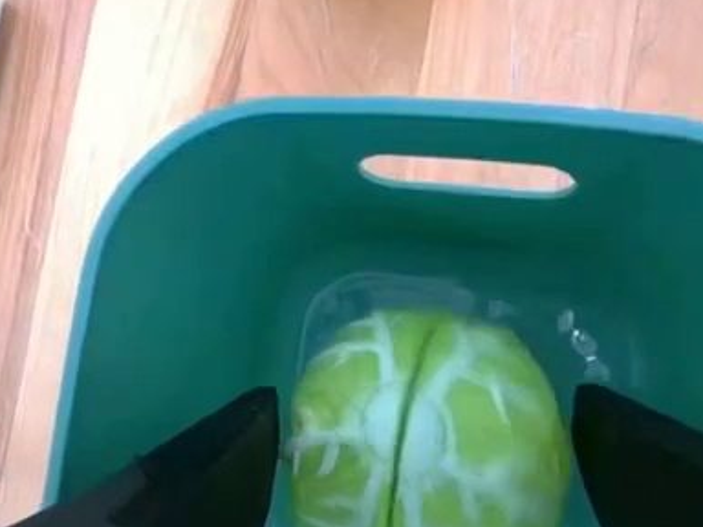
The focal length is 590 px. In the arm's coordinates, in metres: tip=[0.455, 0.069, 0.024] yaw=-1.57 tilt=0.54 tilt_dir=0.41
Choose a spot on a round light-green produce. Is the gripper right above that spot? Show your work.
Round light-green produce: at (427, 445)
Spot straight below the gripper: (423, 409)
Error right in the picture ≈ 0.003 m
Error up in the picture ≈ -0.005 m
Picture right, in the arm's axes = (cos(yaw), sin(yaw)) = (cos(-1.57), sin(-1.57)) = (0.001, -1.000)
Picture up, in the arm's axes = (-sin(yaw), cos(yaw)) = (1.000, 0.001)
Move = error right × picture right + error up × picture up = 0.003 × (0.001, -1.000) + (-0.005) × (1.000, 0.001) = (-0.005, -0.003) m
Goal = tip + move = (0.455, 0.069) + (-0.005, -0.003) = (0.450, 0.066) m
Length of the move = √((-0.005)² + (-0.003)²) = 0.006 m
Lined up (within 0.02 m)? 0.006 < 0.02, so yes
